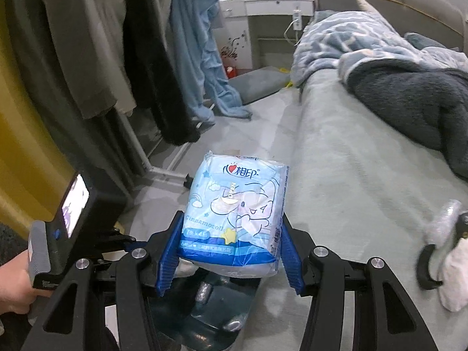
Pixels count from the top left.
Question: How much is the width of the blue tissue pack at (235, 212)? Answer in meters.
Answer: Approx. 0.053 m.

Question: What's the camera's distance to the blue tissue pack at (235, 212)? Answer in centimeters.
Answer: Approx. 10.2 cm.

